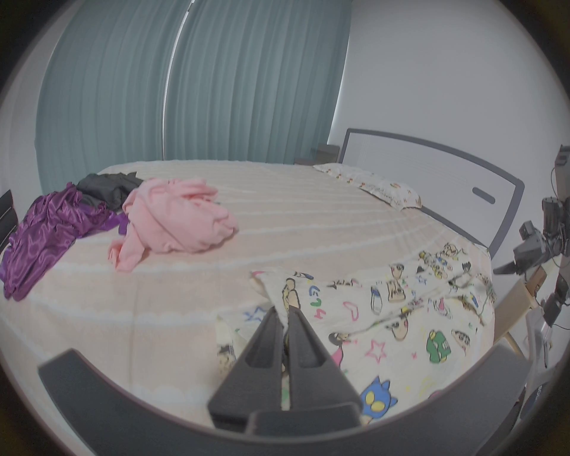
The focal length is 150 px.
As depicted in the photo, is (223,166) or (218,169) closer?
(218,169)

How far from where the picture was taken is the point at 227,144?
123.1cm

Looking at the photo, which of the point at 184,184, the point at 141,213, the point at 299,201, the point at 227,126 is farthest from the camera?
the point at 227,126

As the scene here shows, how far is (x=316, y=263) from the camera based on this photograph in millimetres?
236

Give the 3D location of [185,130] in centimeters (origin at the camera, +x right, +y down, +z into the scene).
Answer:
(-82.0, -81.4, 101.2)

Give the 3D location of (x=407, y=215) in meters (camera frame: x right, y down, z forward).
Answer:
(0.558, -0.055, 0.578)

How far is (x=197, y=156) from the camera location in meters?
1.168

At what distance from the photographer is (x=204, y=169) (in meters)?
0.699

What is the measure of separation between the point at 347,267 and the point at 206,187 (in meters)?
0.302

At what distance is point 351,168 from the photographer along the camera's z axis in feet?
3.305

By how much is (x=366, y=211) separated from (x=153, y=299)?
0.596 metres

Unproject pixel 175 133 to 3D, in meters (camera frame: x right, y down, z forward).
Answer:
(-0.902, -0.785, 0.988)

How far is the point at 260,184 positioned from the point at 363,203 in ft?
1.392

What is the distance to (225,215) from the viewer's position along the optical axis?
0.239 metres

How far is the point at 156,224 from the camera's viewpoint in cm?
18.4

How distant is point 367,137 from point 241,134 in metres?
1.121

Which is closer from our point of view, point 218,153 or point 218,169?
point 218,169

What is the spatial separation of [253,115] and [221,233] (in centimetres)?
141.2

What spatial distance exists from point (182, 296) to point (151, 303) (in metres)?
0.038

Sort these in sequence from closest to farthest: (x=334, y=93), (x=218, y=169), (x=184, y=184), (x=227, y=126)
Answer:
1. (x=184, y=184)
2. (x=218, y=169)
3. (x=227, y=126)
4. (x=334, y=93)

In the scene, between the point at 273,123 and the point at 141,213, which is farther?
the point at 273,123

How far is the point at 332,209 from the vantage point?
464 millimetres

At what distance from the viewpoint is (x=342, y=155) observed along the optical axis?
141.6 centimetres
